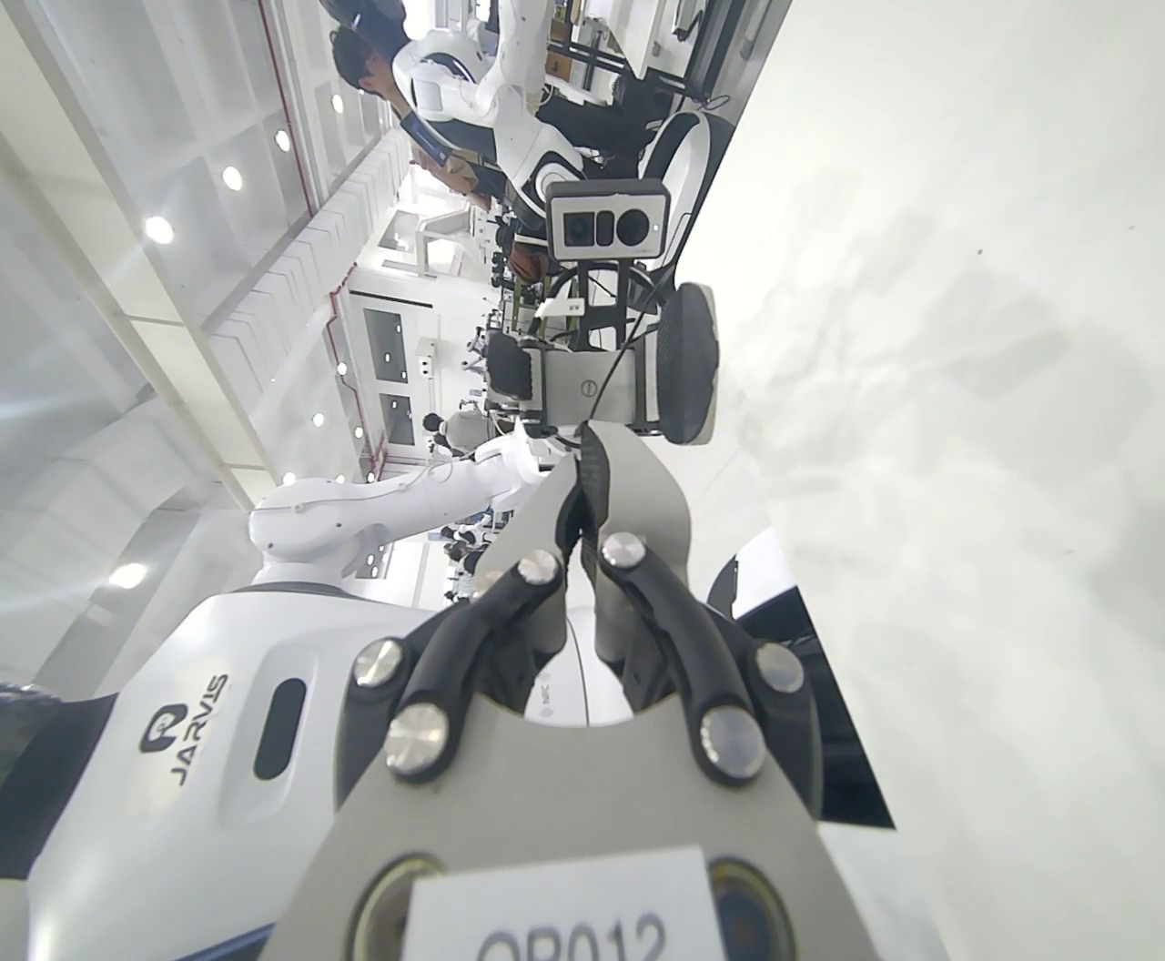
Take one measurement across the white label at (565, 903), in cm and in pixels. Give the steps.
True span ≈ 3.3 cm
Endpoints: (410, 903), (713, 903)
Span in pixels = 713 - 410 = 303 px
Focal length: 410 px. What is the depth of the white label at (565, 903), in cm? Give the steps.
Depth = focal length × true span / span in pixels = 410 × 3.3 / 303 = 4.5 cm
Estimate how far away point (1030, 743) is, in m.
0.16
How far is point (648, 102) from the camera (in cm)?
185.2
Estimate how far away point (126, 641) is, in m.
3.28
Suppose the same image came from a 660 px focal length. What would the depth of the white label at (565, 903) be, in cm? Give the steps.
Depth = focal length × true span / span in pixels = 660 × 3.3 / 303 = 7.2 cm
